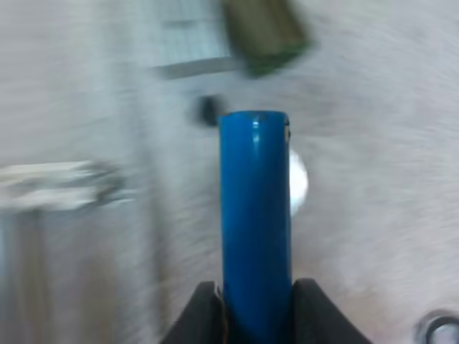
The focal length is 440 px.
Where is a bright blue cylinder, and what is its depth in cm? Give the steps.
Pixel: (254, 136)
Opposite edges: (222, 228), (290, 227)
Size in pixels = sqrt((290 - 222)^2 + (228 - 227)^2) = 68 px
Actual size ≈ 1.3 cm
Depth = focal length * actual size / size in pixels = 440 * 1.3 / 68 = 8.4 cm
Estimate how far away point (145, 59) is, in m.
0.223
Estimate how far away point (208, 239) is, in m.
0.248
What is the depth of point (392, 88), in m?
0.236
